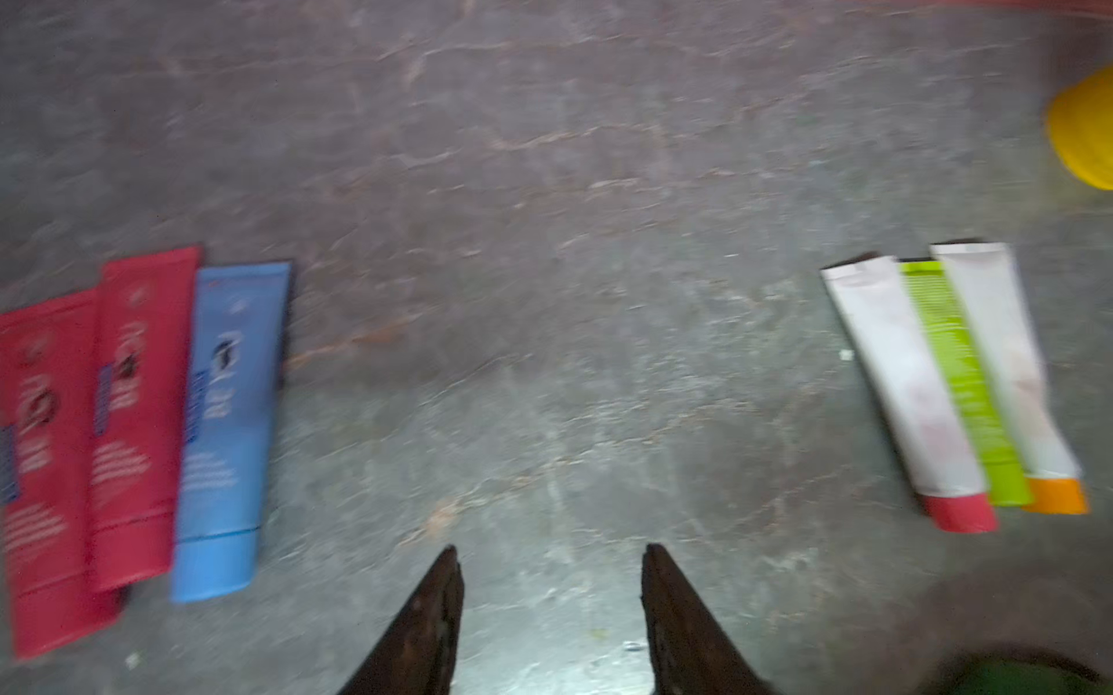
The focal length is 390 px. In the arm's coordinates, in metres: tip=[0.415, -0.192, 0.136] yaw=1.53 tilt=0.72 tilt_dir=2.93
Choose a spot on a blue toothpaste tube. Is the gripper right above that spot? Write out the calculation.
Blue toothpaste tube: pixel (241, 293)
Going straight down, the gripper lands at: (520, 499)
Gap right in the image ≈ -0.150 m
Gap up in the image ≈ 0.100 m
Image right, in the arm's axes = (cos(yaw), sin(yaw)) = (cos(1.53), sin(1.53)) = (0.041, 0.999)
Image up, in the arm's axes = (-sin(yaw), cos(yaw)) = (-0.999, 0.041)
Move = gap right × image right + gap up × image up = -0.150 × (0.041, 0.999) + 0.100 × (-0.999, 0.041) = (-0.106, -0.146) m
Target = tip + move = (0.415, -0.192) + (-0.106, -0.146) = (0.309, -0.338) m
Length of the move = √((-0.106)² + (-0.146)²) = 0.180 m
Lined up (within 0.02 m)? 0.180 ≥ 0.02, so no
